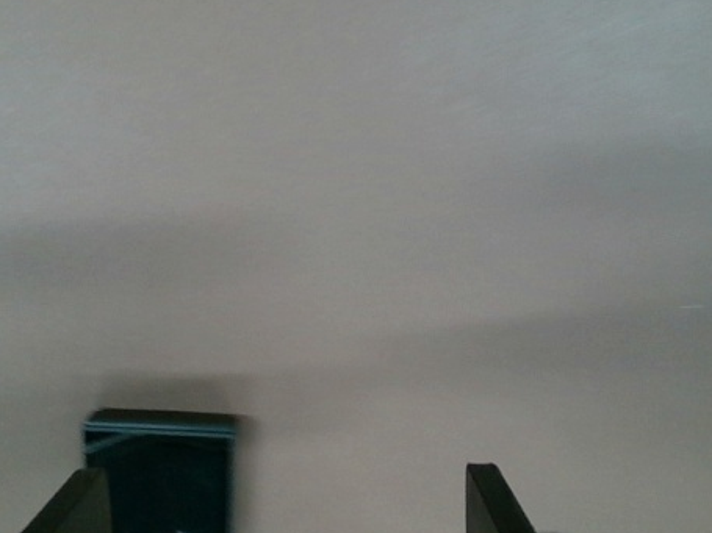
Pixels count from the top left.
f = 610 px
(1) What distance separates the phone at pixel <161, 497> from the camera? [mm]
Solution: 287 mm
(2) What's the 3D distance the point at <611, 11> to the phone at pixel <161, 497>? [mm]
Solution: 303 mm
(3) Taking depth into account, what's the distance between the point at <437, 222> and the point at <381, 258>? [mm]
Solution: 31 mm
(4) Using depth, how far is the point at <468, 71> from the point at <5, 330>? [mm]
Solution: 247 mm
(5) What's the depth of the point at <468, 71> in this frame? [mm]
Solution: 269 mm
